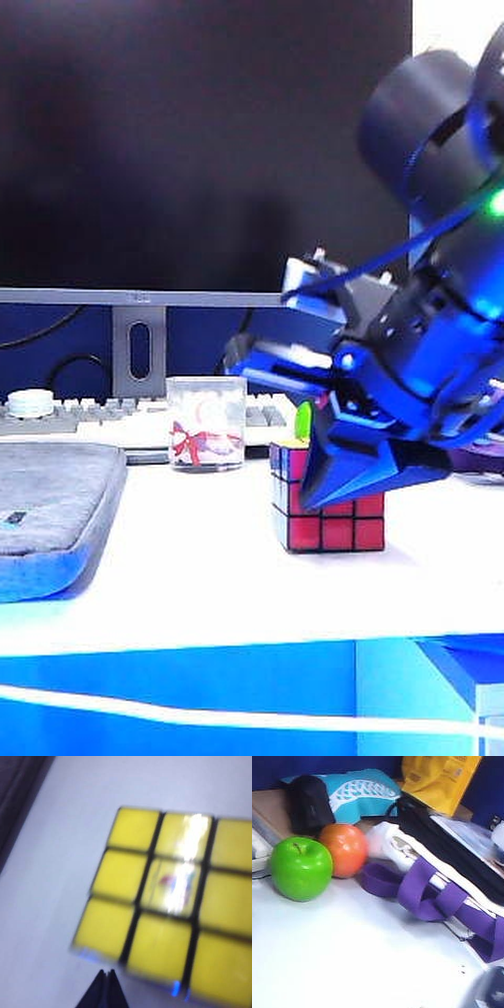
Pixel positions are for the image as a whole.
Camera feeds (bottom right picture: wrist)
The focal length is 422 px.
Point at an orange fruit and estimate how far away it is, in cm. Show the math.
Location: (343, 849)
Edge pixels: (336, 823), (356, 873)
Span in pixels = sqrt((356 - 336)^2 + (873 - 823)^2) = 54 px
True span: about 7.3 cm
Depth = focal length * true span / span in pixels = 422 * 7.3 / 54 = 57.0 cm
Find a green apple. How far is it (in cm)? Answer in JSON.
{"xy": [300, 868], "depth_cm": 52.2}
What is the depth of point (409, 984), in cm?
51.0
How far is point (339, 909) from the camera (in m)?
0.576
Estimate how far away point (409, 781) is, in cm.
80.2
